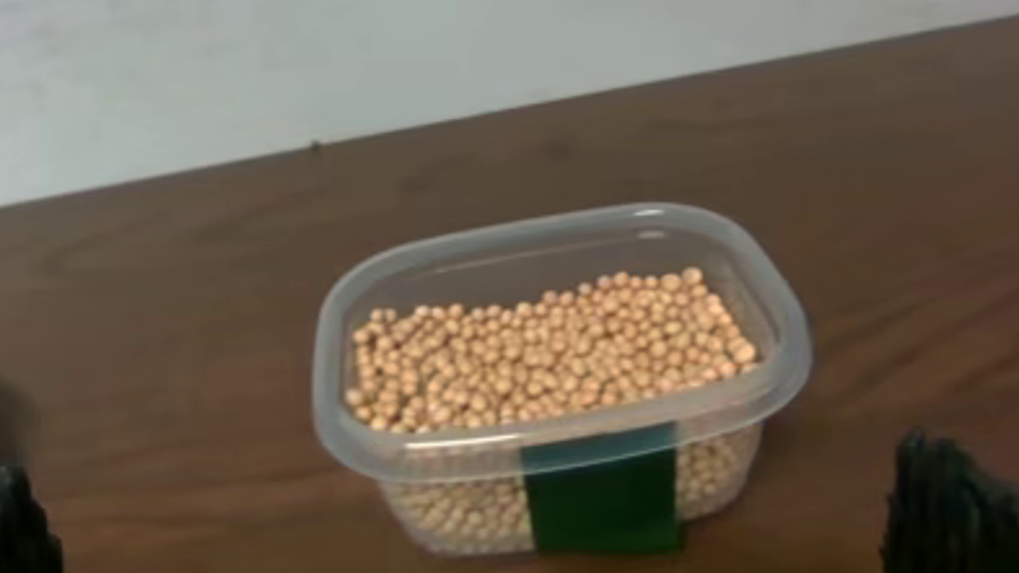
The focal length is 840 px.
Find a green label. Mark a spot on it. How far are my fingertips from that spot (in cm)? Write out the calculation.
Where the fingertips would meet: pixel (446, 554), depth ≈ 9.5 cm
Green label: pixel (602, 504), depth ≈ 26.5 cm
Forward = object depth - fingertip depth = 26.5 - 9.5 = 17.0 cm
Right of the fingertips ≈ 4.9 cm
Down from the fingertips ≈ 4.7 cm
Total distance = √(forward² + right² + down²) = √(17.0² + 4.9² + 4.7²) = 18.3 cm
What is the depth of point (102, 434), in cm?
38.3
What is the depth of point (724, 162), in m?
0.504
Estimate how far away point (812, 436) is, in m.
0.316
